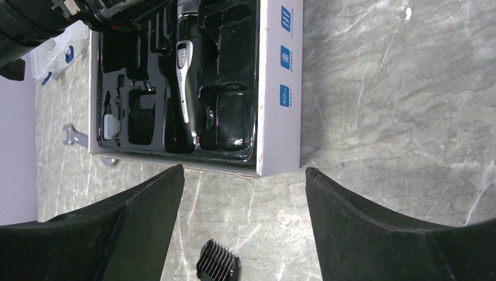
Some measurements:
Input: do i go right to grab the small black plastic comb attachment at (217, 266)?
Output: no
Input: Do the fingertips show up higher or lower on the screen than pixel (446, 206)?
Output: higher
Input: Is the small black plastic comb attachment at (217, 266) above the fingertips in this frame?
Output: no
